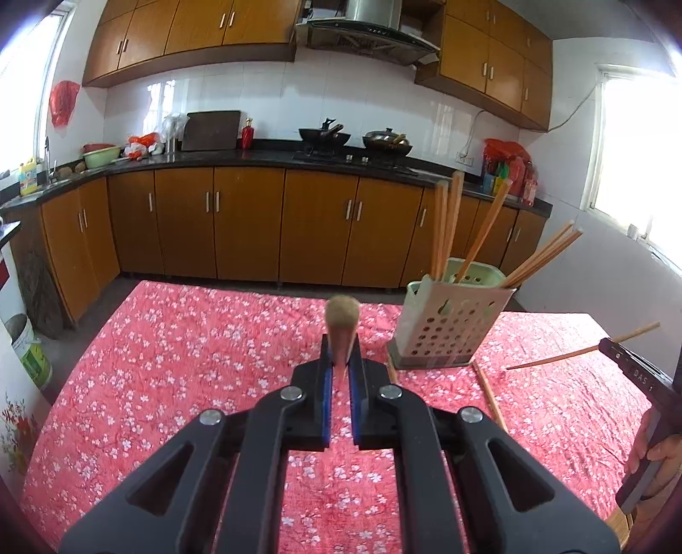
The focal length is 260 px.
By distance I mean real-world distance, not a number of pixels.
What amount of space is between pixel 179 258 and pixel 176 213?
0.925ft

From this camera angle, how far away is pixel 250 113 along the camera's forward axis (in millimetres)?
1477

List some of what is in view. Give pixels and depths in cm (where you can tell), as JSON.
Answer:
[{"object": "red floral tablecloth", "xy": [192, 349], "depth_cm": 29.9}, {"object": "wooden chopstick", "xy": [342, 328]}, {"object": "perforated grey utensil holder", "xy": [448, 323], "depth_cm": 29.7}]

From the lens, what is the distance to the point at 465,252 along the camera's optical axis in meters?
1.60

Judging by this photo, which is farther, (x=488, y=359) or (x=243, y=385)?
(x=488, y=359)

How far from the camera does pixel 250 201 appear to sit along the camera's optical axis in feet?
4.14

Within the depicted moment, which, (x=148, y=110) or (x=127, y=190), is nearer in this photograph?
(x=127, y=190)

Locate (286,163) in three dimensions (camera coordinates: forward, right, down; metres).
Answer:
(1.197, -0.268, -0.571)

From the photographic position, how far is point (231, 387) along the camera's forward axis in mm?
266

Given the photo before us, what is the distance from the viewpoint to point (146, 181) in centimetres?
109.0

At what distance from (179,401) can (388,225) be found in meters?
1.37

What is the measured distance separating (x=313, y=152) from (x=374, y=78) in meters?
0.78

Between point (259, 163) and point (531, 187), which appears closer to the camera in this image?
point (259, 163)

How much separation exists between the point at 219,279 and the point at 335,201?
0.84 m

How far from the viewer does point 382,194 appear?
1.35m

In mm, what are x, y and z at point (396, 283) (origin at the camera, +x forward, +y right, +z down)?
(1668, 365, 35)

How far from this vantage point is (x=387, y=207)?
138.8 centimetres

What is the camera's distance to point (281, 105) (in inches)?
58.48
